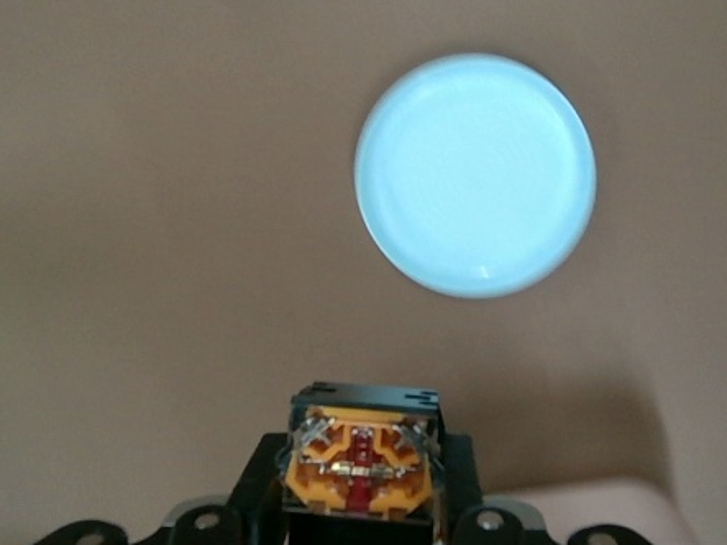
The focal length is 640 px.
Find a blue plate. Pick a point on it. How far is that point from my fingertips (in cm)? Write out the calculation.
Where the fingertips would meet: pixel (364, 492), depth ~ 16.4 cm
Blue plate: pixel (473, 158), depth ~ 50.6 cm
Ahead = object depth - fingertip depth = 50.6 - 16.4 = 34.2 cm
Right of the fingertips ~ 6.6 cm
Down from the fingertips ~ -13.6 cm
Straight-line distance = sqrt(ahead**2 + right**2 + down**2) = sqrt(34.2**2 + 6.6**2 + (-13.6)**2) = 37.4 cm
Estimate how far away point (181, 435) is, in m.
0.586
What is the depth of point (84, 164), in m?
0.536
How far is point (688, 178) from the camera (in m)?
0.501
